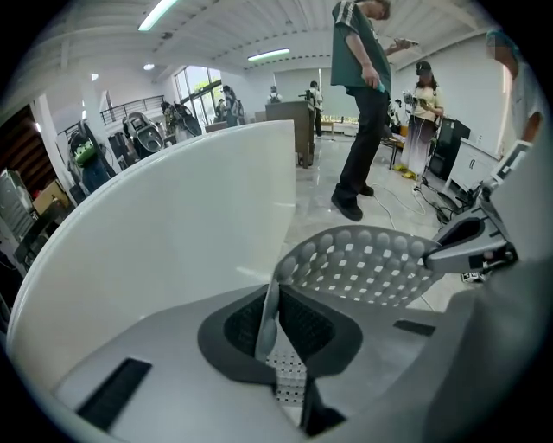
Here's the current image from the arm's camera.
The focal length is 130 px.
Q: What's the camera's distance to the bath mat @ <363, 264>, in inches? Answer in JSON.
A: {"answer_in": 5.8}
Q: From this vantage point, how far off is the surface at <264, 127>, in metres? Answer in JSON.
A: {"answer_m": 0.315}
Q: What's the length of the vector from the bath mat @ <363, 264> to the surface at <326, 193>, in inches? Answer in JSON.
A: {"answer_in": 39.9}
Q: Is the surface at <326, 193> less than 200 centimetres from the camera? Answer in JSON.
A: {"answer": true}
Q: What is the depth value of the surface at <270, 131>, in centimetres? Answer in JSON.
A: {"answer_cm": 34.7}
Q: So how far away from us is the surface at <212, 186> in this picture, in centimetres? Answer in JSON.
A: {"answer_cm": 18.8}
